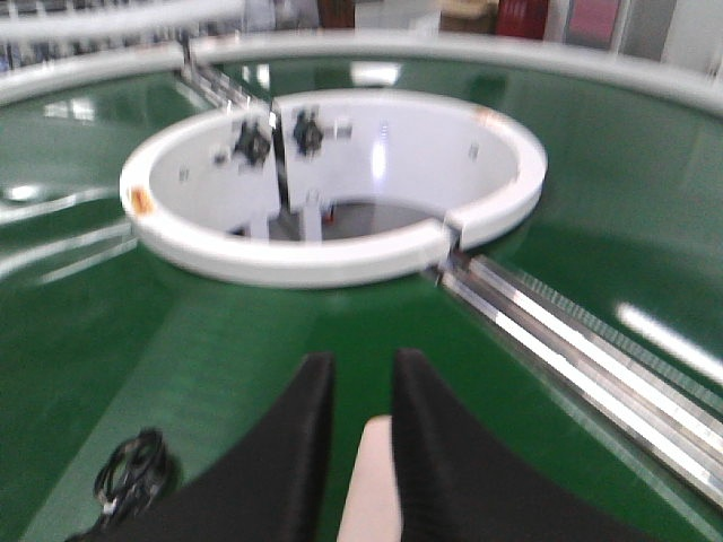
**Question:** How far back from the lens is the spot at pixel <212, 277>?
A) 66.1 centimeters B) 148.1 centimeters C) 98.9 centimeters
**Answer:** A)

**Question:** How much more distant from the viewpoint is the spot at pixel <384, 116> than the spot at pixel <415, 503>?
A) 42.1 centimeters B) 26.9 centimeters C) 103.2 centimeters D) 65.9 centimeters
**Answer:** C)

**Question:** At what distance from the camera does the spot at pixel <388, 148> appear?
A) 61.7 centimeters B) 33.3 centimeters C) 114.1 centimeters D) 211.1 centimeters
**Answer:** C)

**Question:** the camera and the spot at pixel <673, 283> less than 160 centimeters apart?
A) Yes B) No
**Answer:** A)

